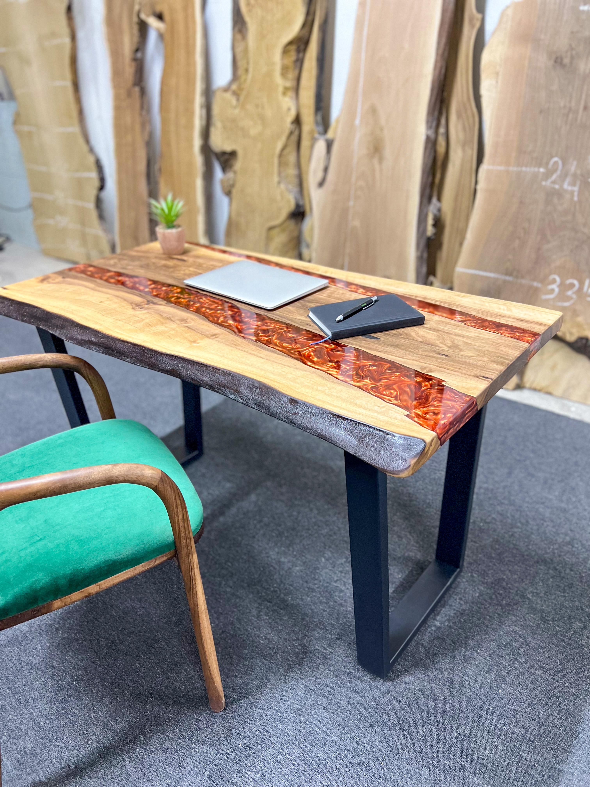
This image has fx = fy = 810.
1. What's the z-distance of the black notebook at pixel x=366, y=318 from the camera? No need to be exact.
175 cm
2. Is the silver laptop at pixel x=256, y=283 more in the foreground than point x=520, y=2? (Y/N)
Y
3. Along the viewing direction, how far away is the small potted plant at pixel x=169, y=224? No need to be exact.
224 cm
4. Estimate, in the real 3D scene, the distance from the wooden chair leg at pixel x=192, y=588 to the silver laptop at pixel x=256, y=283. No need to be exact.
75 cm
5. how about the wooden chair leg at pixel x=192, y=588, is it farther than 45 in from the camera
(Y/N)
Y
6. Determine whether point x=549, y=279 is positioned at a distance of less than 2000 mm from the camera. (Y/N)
N
